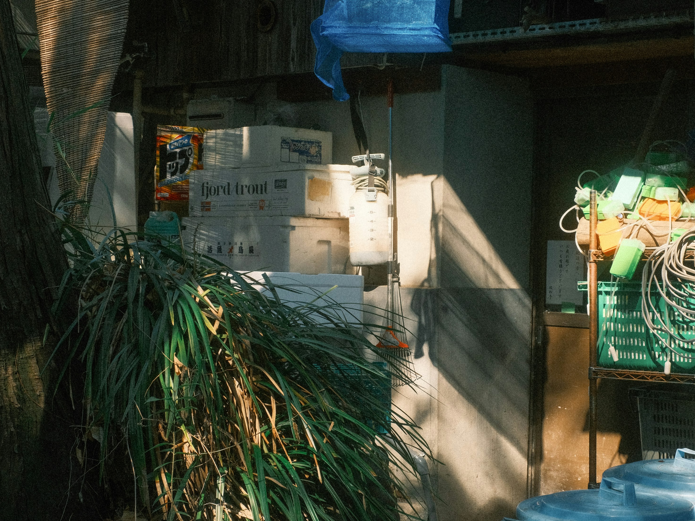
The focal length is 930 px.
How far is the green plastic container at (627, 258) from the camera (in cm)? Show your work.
Opposite edges: (635, 238), (619, 277)
True size ≈ 25.3 cm
Size in pixels = √((635 − 619)² + (277 − 238)²) = 42 px
Depth = focal length × true size / size in pixels = 930 × 25.3 / 42 = 560.2 cm
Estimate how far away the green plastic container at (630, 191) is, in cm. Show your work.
Opposite edges: (642, 170), (625, 208)
True size ≈ 25.9 cm
Size in pixels = √((642 − 625)² + (208 − 170)²) = 42 px
Depth = focal length × true size / size in pixels = 930 × 25.9 / 42 = 573.5 cm
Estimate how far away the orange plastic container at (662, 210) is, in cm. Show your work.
Opposite edges: (637, 207), (681, 212)
True size ≈ 27.0 cm
Size in pixels = √((681 − 637)² + (212 − 207)²) = 44 px
Depth = focal length × true size / size in pixels = 930 × 27.0 / 44 = 570.7 cm
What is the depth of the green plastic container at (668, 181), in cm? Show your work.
Opposite edges: (645, 179), (686, 183)
True size ≈ 25.9 cm
Size in pixels = √((686 − 645)² + (183 − 179)²) = 41 px
Depth = focal length × true size / size in pixels = 930 × 25.9 / 41 = 587.5 cm
